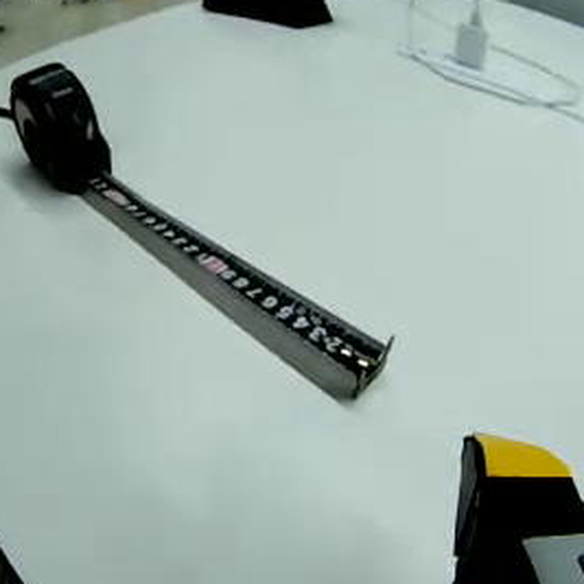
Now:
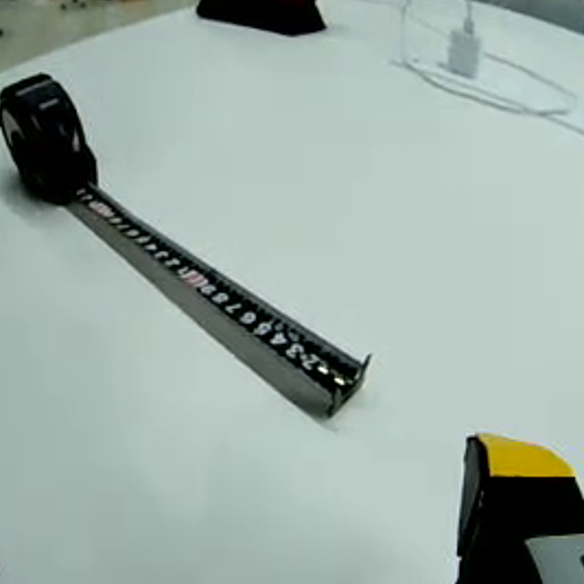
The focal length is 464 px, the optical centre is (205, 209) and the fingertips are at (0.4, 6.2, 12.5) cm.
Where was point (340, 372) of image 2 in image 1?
[364, 353]
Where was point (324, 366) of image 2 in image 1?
[348, 348]
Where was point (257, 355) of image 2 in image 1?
[279, 339]
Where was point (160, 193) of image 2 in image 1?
[175, 181]
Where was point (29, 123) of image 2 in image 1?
[43, 111]
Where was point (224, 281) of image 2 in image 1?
[243, 266]
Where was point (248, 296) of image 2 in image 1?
[268, 281]
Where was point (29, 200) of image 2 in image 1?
[41, 188]
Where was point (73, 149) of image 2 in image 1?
[86, 138]
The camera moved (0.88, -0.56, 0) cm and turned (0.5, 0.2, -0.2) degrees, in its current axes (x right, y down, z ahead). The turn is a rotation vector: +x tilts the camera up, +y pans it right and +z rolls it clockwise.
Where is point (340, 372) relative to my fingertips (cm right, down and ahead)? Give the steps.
Same point in image 1: (364, 353)
Lens distortion: too large to triangulate
Estimated depth ~ 18.4 cm
Right of the camera ~ 5.8 cm
Down from the camera ~ 7.0 cm
From the fingertips = (right, down, depth) - fingertips = (5.8, 7.0, 18.4) - (0.4, 6.2, 12.5) = (5.4, 0.8, 5.9) cm
Between the fingers? no
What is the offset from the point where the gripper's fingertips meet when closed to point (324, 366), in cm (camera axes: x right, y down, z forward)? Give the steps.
Same point in image 1: (348, 348)
Lens distortion: too large to triangulate
Estimated depth ~ 18.8 cm
Right of the camera ~ 5.1 cm
Down from the camera ~ 6.8 cm
From the fingertips = (right, down, depth) - fingertips = (5.1, 6.8, 18.8) - (0.4, 6.2, 12.5) = (4.7, 0.6, 6.3) cm
Between the fingers? no
